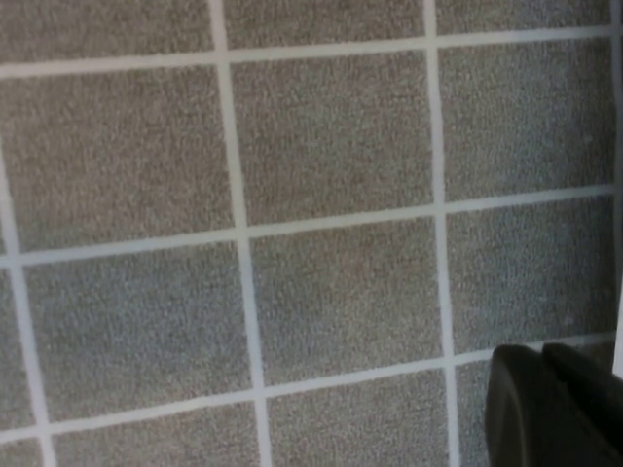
Q: So how far is the spot at pixel (270, 56) from the spot at pixel (50, 35), in centimetres? No need to be exact. Just the number.
A: 5
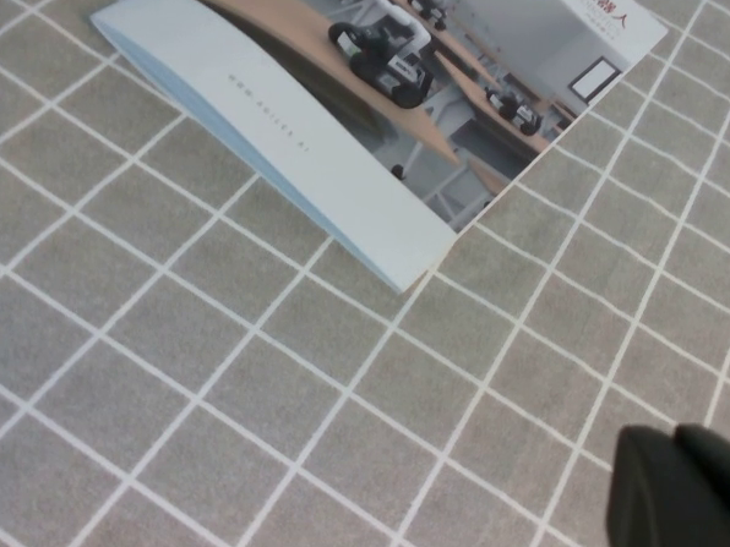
Q: So how far is the spot at pixel (107, 288) from the spot at pixel (282, 44), in centimetres? No need to be exact. Just the number.
A: 17
